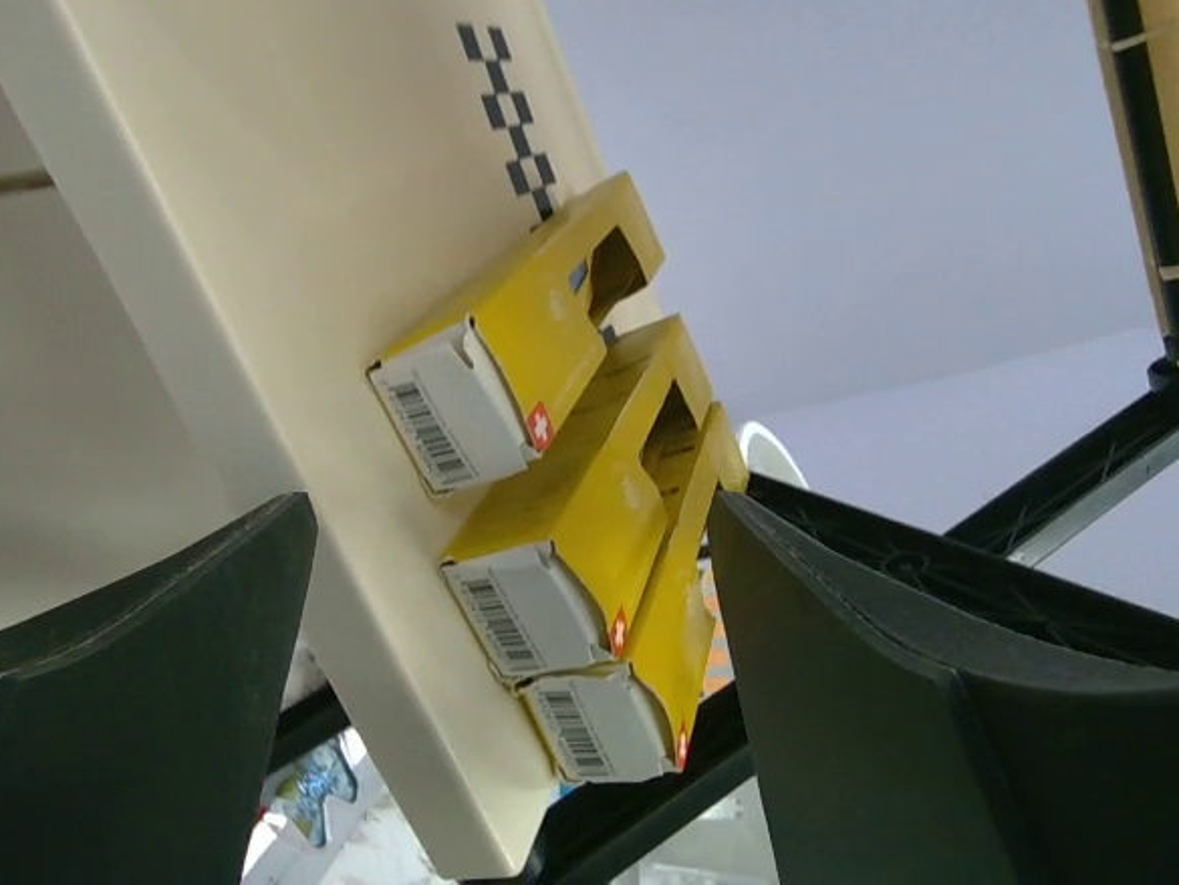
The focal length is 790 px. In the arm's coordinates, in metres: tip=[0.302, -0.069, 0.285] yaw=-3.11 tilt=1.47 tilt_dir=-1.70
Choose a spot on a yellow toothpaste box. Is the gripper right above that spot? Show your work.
Yellow toothpaste box: at (482, 382)
Going straight down, the gripper lands at: (362, 545)
Offset right in the picture ≈ 0.003 m
Offset up in the picture ≈ 0.033 m
Picture right, in the arm's axes = (cos(yaw), sin(yaw)) = (cos(-3.11), sin(-3.11)) = (-1.000, -0.032)
Picture up, in the arm's axes = (-sin(yaw), cos(yaw)) = (0.032, -1.000)
Move = offset right × picture right + offset up × picture up = 0.003 × (-1.000, -0.032) + 0.033 × (0.032, -1.000) = (-0.002, -0.033) m
Target = tip + move = (0.302, -0.069) + (-0.002, -0.033) = (0.300, -0.102) m
Length of the move = √((-0.002)² + (-0.033)²) = 0.033 m
Lined up (within 0.02 m)? 0.033 ≥ 0.02, so no
